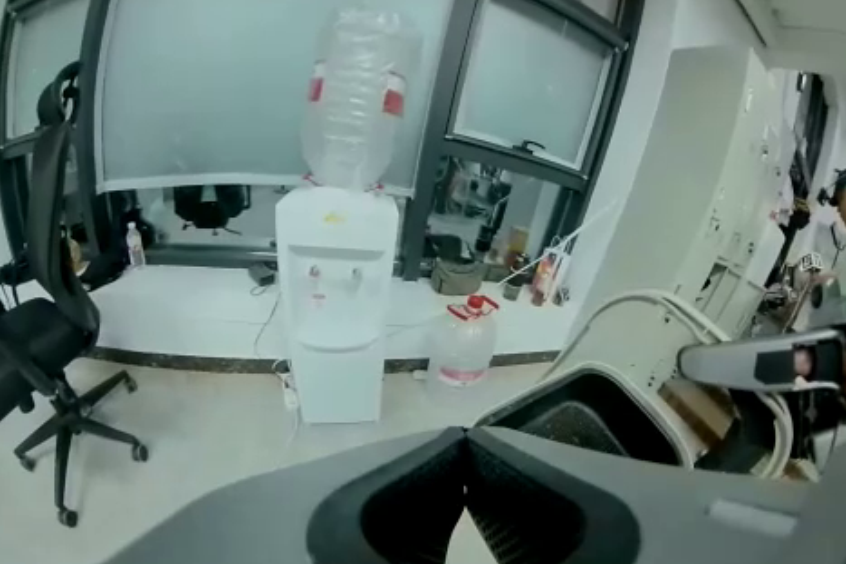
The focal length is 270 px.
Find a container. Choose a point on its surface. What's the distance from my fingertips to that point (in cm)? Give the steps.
Where the fingertips would meet: pixel (482, 422), depth ≈ 11.0 cm
Container: pixel (466, 330), depth ≈ 104.8 cm
Ahead = object depth - fingertip depth = 104.8 - 11.0 = 93.8 cm
Right of the fingertips ≈ 0.1 cm
Down from the fingertips ≈ 8.0 cm
Straight-line distance = √(ahead² + right² + down²) = √(93.8² + 0.1² + 8.0²) = 94.1 cm
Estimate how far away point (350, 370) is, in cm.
85.8
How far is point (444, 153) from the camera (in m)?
1.141
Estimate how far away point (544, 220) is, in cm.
174.6
